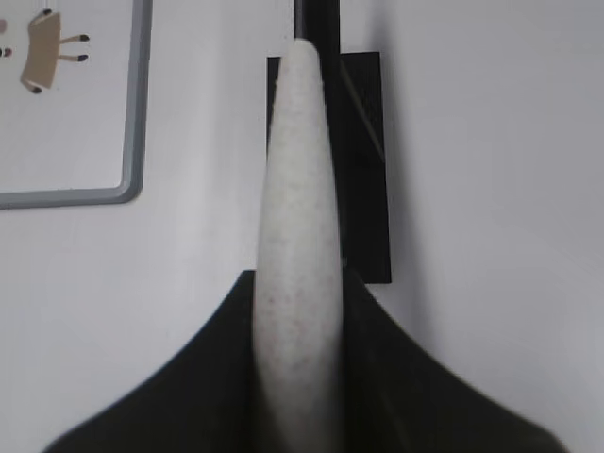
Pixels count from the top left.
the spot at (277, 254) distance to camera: 9 centimeters
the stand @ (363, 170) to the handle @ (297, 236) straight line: 21 centimeters
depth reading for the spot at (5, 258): 30 centimeters
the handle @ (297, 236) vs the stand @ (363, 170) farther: the stand
